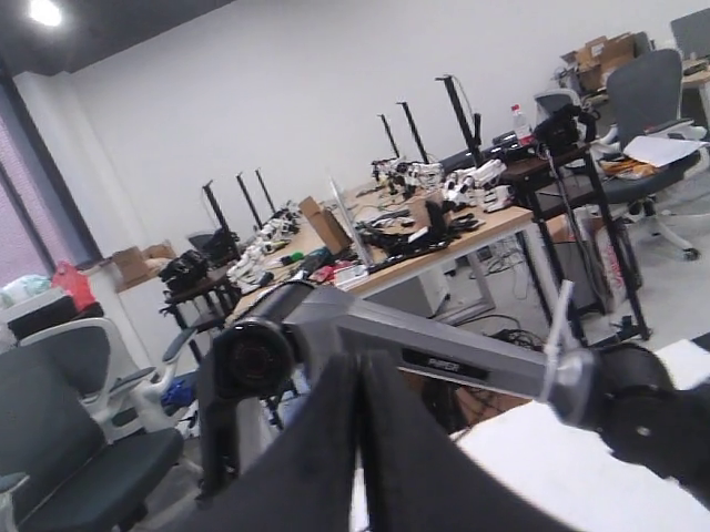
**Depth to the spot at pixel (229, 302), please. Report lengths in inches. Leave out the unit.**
106.8

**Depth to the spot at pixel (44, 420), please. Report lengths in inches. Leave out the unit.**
88.2

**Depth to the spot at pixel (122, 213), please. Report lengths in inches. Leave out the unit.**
208.3

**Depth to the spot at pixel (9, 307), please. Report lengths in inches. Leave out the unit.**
124.5

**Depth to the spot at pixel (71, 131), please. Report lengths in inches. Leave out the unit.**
198.2

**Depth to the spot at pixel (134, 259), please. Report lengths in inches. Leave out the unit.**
184.6

